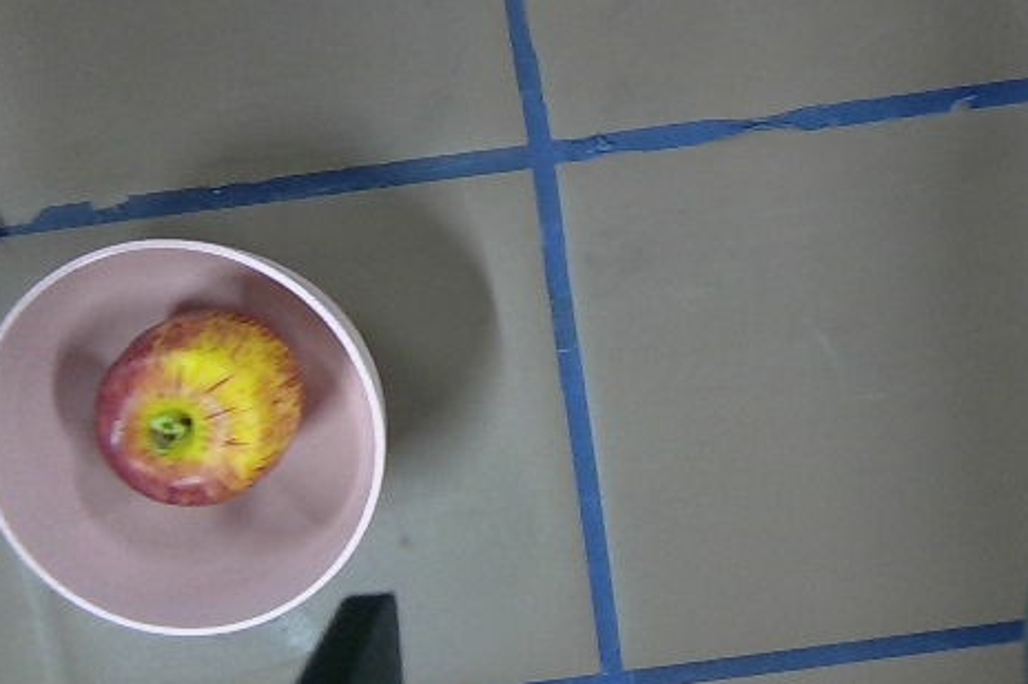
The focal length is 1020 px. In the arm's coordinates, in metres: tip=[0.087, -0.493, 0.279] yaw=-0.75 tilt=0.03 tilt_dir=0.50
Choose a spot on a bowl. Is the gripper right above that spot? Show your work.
Bowl: at (153, 567)
Spot straight below the gripper: (654, 334)
Error right in the image ~ -0.202 m
Error up in the image ~ -0.084 m
Image right, in the arm's axes = (cos(yaw), sin(yaw)) = (cos(-0.75), sin(-0.75)) = (0.732, -0.682)
Image up, in the arm's axes = (-sin(yaw), cos(yaw)) = (0.682, 0.732)
Move = error right * image right + error up * image up = -0.202 * (0.732, -0.682) + (-0.084) * (0.682, 0.732) = (-0.205, 0.076) m
Target = tip + move = (0.087, -0.493) + (-0.205, 0.076) = (-0.118, -0.417) m
Length of the move = sqrt((-0.205)**2 + 0.076**2) = 0.219 m
Lined up (within 0.02 m)? 0.219 >= 0.02, so no
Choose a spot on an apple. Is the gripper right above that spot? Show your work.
Apple: at (204, 395)
Spot straight below the gripper: (654, 334)
Error right in the image ~ -0.164 m
Error up in the image ~ -0.008 m
Image right, in the arm's axes = (cos(yaw), sin(yaw)) = (cos(-0.75), sin(-0.75)) = (0.732, -0.682)
Image up, in the arm's axes = (-sin(yaw), cos(yaw)) = (0.682, 0.732)
Move = error right * image right + error up * image up = -0.164 * (0.732, -0.682) + (-0.008) * (0.682, 0.732) = (-0.126, 0.106) m
Target = tip + move = (0.087, -0.493) + (-0.126, 0.106) = (-0.039, -0.387) m
Length of the move = sqrt((-0.126)**2 + 0.106**2) = 0.165 m
Lined up (within 0.02 m)? 0.165 >= 0.02, so no
